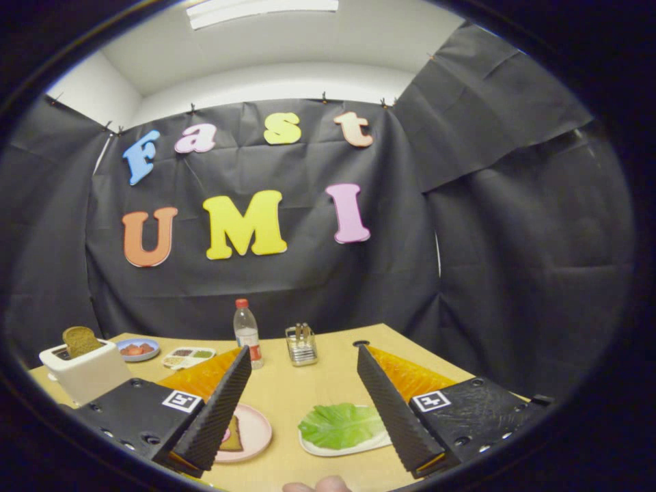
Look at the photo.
distant one of the point at 205,100, the worktop seen at 307,389: The point at 205,100.
the point at 384,228 z distance from camera: 40.4 in.
the point at 446,225 z-depth: 36.3 in.
depth of the point at 466,292: 31.9 in.
the point at 384,228 to the worktop seen at 307,389 dist: 33.3 in.
measured distance the point at 193,305 to the point at 466,292: 47.3 in.
